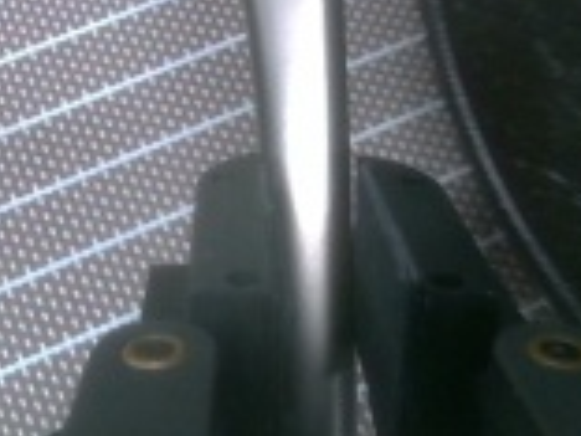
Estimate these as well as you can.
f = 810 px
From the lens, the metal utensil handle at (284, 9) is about 0.095 meters away.
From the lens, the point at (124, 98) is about 0.139 meters away.
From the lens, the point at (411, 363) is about 0.076 meters away.
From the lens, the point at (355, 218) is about 0.099 meters away.
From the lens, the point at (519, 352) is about 0.072 meters away.
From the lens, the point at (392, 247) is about 0.082 meters away.
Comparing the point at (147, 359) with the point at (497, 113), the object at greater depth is the point at (497, 113).
